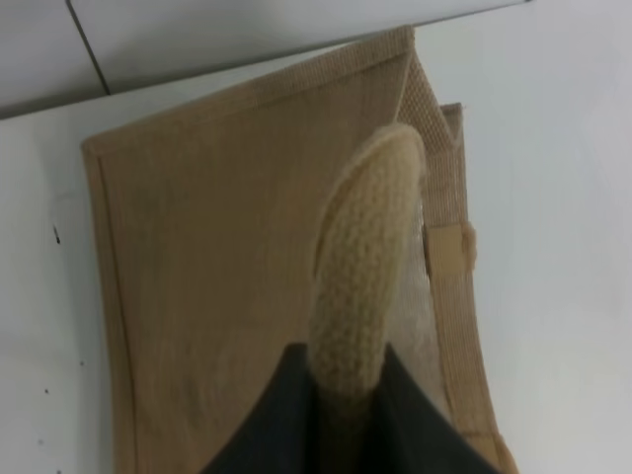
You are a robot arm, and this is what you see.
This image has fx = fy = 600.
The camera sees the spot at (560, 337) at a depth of 14.5 inches.
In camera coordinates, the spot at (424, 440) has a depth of 3.4 inches.
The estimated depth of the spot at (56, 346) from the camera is 14.2 inches.
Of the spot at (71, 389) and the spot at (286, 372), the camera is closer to the spot at (286, 372).
